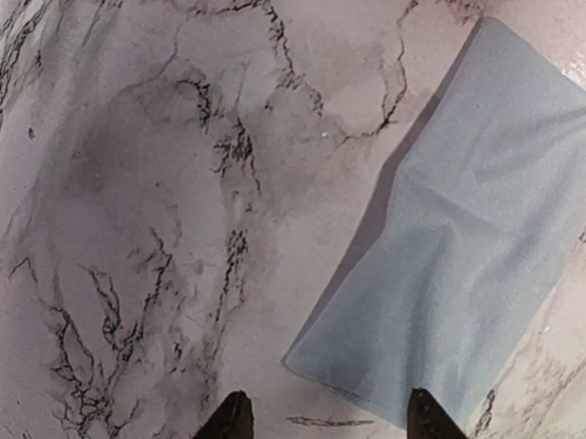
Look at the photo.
Q1. What's the 3D distance the spot at x=270, y=5 to the light blue cloth at x=482, y=231 in cm?
A1. 10.2cm

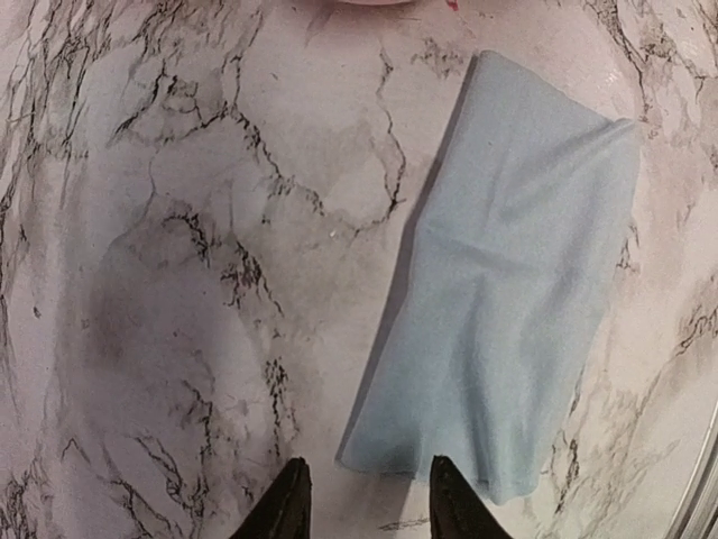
Q2. What's the 3D distance the spot at x=67, y=247 to the light blue cloth at x=516, y=281 in cm?
A2. 15.2cm

